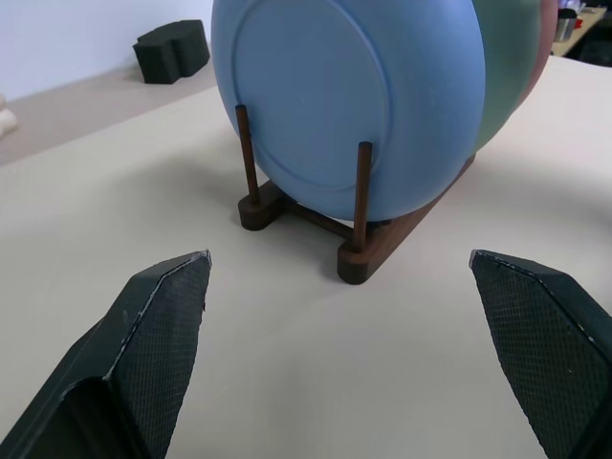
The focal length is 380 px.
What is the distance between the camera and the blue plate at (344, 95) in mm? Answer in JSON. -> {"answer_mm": 198}
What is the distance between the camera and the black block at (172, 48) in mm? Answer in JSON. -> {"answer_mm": 556}
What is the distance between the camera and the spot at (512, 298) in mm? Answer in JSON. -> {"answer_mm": 83}
